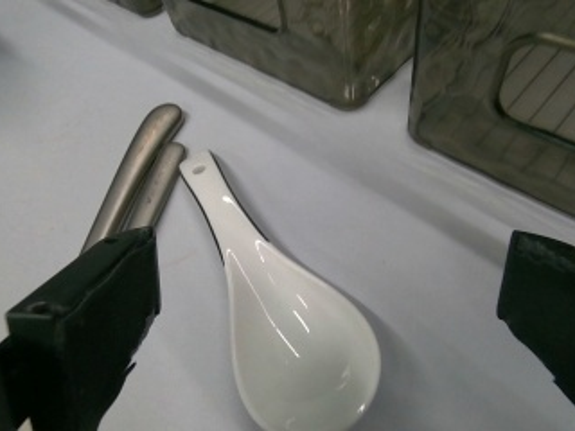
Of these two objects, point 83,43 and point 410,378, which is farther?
point 83,43

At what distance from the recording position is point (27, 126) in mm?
230

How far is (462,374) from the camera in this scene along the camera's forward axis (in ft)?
0.378

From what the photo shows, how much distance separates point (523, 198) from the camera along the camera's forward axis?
14.3 centimetres

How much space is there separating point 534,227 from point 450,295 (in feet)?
0.134

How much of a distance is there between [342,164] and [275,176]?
0.096ft

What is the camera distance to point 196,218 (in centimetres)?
16.8

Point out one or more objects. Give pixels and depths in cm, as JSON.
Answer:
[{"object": "fork", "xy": [150, 193], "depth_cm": 17.6}, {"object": "white spoon", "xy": [284, 324], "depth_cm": 12.9}, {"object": "knife", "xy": [130, 169], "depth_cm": 18.4}]

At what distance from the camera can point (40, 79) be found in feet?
0.839

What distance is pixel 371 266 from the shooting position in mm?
140

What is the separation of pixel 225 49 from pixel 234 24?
0.090ft

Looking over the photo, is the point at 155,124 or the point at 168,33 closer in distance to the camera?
the point at 155,124

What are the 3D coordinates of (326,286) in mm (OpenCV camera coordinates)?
(13, 23, 127)

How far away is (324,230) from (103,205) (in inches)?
4.00

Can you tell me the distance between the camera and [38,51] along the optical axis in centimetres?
27.7

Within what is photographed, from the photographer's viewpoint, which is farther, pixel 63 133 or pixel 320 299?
pixel 63 133

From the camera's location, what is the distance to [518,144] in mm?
130

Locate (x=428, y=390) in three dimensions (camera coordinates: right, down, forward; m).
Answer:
(0.042, 0.052, 0.115)
